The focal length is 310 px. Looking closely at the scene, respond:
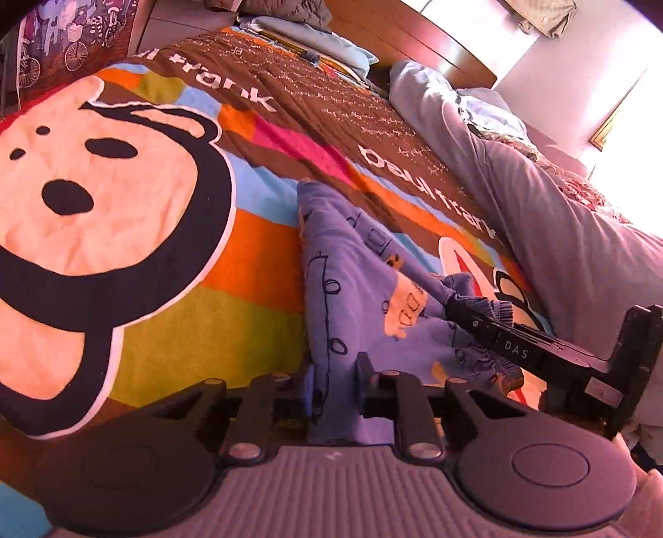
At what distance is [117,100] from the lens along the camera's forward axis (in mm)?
218

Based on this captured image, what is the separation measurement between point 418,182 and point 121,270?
22.12 inches

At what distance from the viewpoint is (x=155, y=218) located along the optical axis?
0.178m

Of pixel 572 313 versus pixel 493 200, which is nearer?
pixel 572 313

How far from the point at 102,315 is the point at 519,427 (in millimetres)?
174

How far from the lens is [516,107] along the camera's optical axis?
1437 mm

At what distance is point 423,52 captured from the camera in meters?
1.378

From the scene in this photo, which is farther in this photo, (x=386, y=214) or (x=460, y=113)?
(x=460, y=113)

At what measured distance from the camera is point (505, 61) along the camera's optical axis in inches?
56.56

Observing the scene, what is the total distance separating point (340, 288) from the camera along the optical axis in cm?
17.4

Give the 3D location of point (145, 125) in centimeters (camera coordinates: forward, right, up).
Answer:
(22.3, -18.1, 15.4)

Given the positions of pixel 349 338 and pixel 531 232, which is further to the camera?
pixel 531 232

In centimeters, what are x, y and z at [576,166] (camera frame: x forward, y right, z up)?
(103.5, 113.4, 56.9)

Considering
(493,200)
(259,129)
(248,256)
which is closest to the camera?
(248,256)

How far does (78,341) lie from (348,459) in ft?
0.437

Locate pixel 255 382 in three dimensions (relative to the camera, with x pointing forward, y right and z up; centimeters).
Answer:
(9.6, -2.6, -3.1)

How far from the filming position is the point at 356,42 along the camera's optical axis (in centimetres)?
130.4

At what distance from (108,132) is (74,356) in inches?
7.91

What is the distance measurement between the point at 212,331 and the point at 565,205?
71.6cm

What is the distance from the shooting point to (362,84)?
1.157 meters

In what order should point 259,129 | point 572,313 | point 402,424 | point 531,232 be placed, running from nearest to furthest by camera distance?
point 402,424 < point 259,129 < point 572,313 < point 531,232

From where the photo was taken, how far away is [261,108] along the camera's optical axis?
1.344 feet

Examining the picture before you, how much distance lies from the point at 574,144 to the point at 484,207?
3.302 ft
